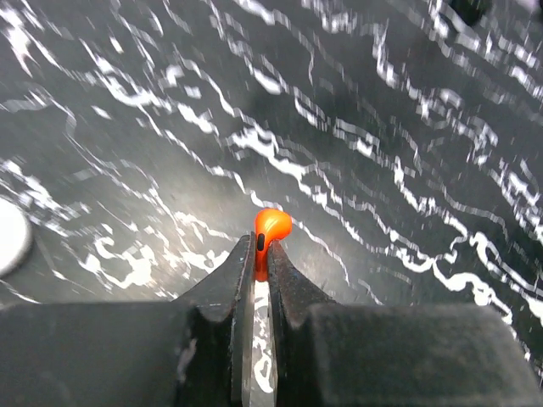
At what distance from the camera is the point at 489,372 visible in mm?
30

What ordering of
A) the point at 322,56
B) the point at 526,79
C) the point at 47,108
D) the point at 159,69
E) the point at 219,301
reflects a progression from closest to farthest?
the point at 219,301, the point at 47,108, the point at 159,69, the point at 322,56, the point at 526,79

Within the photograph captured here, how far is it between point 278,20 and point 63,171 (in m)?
0.225

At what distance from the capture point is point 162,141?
24.5 centimetres

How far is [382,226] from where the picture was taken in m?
0.276

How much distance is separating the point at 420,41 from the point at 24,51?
1.182ft

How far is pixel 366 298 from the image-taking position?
0.838ft

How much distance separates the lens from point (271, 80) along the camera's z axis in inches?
11.21

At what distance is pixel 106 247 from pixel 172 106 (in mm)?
115

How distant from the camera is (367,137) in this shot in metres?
0.296

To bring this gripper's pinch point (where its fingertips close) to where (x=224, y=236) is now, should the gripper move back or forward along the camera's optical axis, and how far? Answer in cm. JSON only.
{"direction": "forward", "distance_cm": 9.0}

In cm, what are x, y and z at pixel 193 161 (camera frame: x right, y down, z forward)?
(-5.4, -3.3, 24.7)

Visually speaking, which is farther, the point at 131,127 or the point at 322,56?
the point at 322,56

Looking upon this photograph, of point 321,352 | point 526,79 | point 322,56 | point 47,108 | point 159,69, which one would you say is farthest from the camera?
point 526,79

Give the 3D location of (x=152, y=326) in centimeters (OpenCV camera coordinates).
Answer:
(-1.1, 1.2, 3.3)

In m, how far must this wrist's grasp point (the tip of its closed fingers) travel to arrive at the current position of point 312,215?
0.119

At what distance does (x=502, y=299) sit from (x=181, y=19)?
0.368 m

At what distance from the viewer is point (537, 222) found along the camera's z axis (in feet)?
1.067

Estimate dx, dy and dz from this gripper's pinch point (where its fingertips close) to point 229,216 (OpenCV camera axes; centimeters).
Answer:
(-2.4, -1.1, 9.4)

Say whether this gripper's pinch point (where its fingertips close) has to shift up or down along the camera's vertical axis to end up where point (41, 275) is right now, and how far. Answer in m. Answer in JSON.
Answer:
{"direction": "down", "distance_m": 0.024}

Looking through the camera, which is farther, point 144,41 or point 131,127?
point 144,41

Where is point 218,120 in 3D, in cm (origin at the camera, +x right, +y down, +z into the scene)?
(-3.7, -6.7, 26.1)

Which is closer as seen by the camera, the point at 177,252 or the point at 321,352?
the point at 321,352

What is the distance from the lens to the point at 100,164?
0.229 metres

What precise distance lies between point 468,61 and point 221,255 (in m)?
0.343

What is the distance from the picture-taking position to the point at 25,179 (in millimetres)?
214

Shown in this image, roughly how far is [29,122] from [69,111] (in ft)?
0.085
